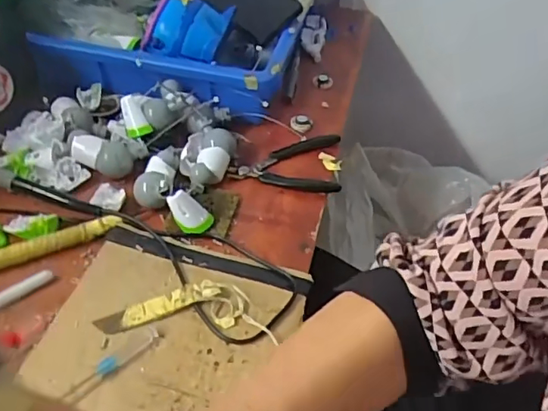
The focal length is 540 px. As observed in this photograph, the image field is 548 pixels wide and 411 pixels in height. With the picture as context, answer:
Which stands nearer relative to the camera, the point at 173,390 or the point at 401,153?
the point at 173,390

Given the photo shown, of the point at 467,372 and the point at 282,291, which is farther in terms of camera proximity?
the point at 282,291

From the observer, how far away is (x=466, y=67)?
727 mm

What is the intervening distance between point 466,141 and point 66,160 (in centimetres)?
66.5

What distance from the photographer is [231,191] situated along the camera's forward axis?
556 millimetres

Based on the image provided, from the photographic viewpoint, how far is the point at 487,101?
0.784 m

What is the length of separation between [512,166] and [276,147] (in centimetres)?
50.8

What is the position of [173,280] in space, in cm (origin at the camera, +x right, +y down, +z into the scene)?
(-8.7, 6.5, 47.1)

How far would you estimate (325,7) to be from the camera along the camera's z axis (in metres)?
0.833

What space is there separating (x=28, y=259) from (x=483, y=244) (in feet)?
1.263

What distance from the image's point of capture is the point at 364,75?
0.806 m

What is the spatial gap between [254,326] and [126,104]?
0.276 metres

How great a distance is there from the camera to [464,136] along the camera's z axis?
3.020 feet

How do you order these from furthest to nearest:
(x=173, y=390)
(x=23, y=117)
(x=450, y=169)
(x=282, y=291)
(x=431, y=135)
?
(x=431, y=135)
(x=450, y=169)
(x=23, y=117)
(x=282, y=291)
(x=173, y=390)

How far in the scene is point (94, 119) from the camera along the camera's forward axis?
2.021 ft

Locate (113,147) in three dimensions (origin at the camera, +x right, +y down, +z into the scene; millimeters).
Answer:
(-163, -59, 554)

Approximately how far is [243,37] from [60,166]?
0.859 feet

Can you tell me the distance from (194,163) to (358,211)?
263 millimetres

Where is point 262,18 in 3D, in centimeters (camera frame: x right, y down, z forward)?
(-1.6, -26.0, 75.2)

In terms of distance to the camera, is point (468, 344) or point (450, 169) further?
point (450, 169)

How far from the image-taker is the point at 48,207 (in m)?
0.529

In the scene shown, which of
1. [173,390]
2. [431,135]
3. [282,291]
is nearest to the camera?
[173,390]

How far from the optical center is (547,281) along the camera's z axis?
25.3cm
